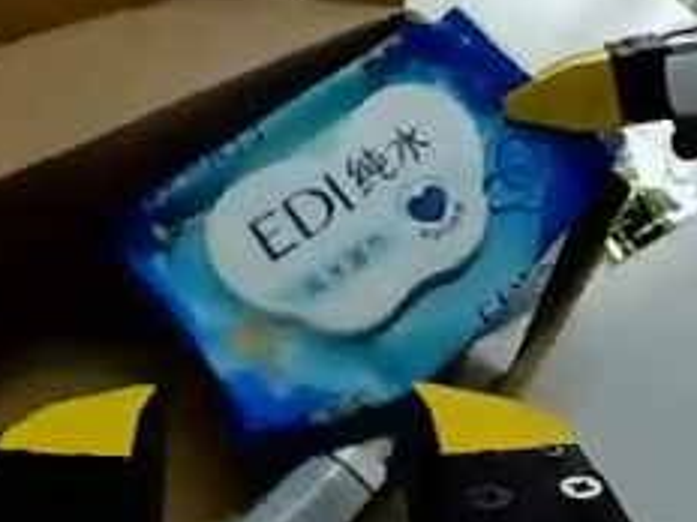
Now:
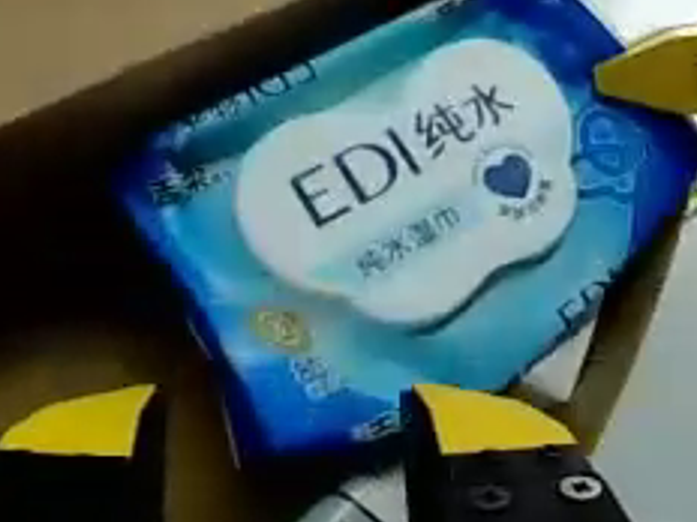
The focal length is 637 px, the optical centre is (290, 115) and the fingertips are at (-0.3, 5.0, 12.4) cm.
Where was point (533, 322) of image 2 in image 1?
[457, 323]
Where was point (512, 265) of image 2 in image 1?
[433, 278]
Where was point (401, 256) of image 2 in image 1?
[340, 278]
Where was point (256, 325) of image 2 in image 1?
[230, 341]
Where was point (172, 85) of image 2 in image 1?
[158, 145]
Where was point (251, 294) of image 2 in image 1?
[224, 318]
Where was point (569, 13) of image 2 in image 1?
[481, 52]
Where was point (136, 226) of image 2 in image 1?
[132, 270]
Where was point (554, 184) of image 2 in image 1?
[466, 206]
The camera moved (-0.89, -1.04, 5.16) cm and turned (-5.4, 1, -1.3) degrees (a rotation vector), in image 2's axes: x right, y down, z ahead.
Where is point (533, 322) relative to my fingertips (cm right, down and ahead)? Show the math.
Same point in image 1: (457, 323)
Lens distortion: too large to triangulate
Estimated depth ~ 15.8 cm
Right of the camera ~ 6.6 cm
Down from the camera ~ 5.6 cm
From the fingertips = (right, down, depth) - fingertips = (6.6, 5.6, 15.8) - (-0.3, 5.0, 12.4) = (6.9, 0.6, 3.4) cm
Would closing now pinch that exact spot? no
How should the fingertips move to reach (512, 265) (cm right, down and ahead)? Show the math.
Same point in image 1: (433, 278)
Lens distortion: too large to triangulate
Estimated depth ~ 16.4 cm
Right of the camera ~ 6.1 cm
Down from the camera ~ 4.1 cm
From the fingertips = (right, down, depth) - fingertips = (6.1, 4.1, 16.4) - (-0.3, 5.0, 12.4) = (6.4, -0.9, 4.0) cm
Would closing now pinch that exact spot? no
